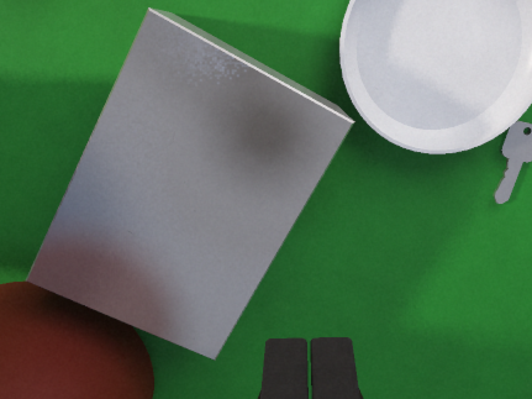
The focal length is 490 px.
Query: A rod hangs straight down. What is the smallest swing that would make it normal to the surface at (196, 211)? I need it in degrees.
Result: 0
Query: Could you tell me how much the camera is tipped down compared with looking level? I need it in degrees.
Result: 71
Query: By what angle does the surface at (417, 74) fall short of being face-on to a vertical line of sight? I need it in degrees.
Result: 0
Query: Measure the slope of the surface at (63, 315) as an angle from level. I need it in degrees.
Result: 86
